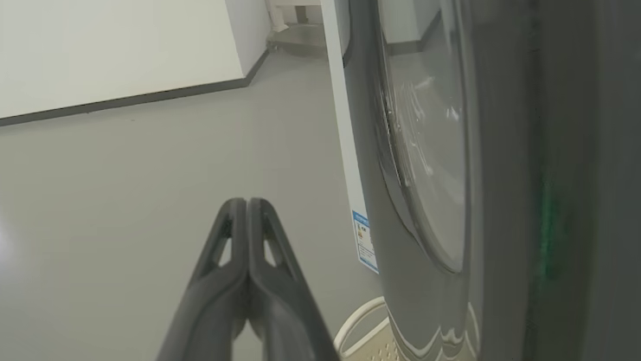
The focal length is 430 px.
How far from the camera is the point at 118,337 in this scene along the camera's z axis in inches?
29.37

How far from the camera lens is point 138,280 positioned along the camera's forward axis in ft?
2.912

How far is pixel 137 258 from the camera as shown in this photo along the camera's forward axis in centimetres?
94.8

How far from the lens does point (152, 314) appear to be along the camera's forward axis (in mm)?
792

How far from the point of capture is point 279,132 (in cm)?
145.5

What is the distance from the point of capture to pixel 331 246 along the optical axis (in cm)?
91.5

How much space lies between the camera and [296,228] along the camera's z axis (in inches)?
38.40
